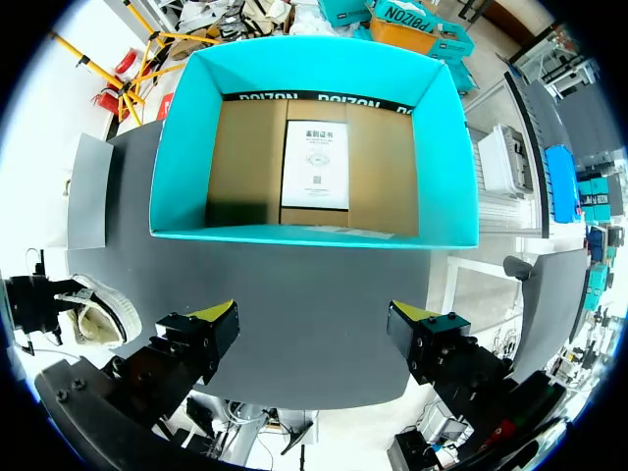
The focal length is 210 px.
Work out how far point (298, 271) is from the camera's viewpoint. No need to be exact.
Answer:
That's 35 cm.
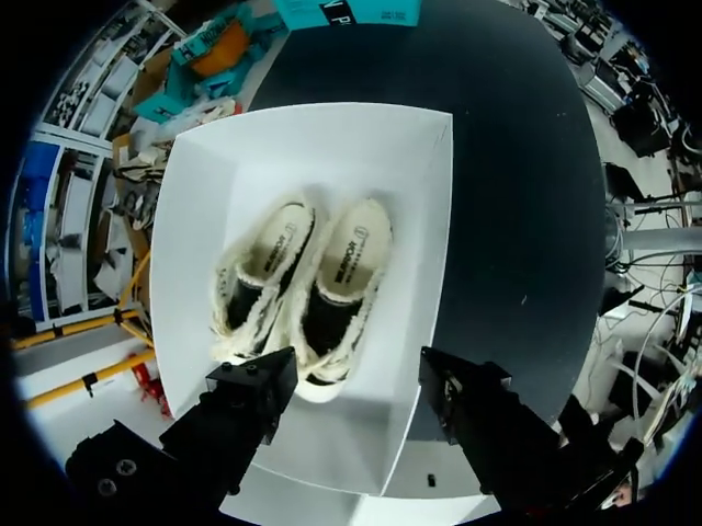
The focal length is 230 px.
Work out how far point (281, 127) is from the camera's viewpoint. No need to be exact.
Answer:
That's 19 cm.
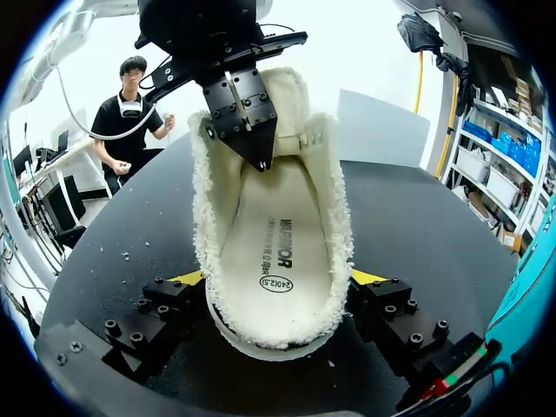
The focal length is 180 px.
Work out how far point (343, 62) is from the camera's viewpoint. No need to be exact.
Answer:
That's 101 cm.
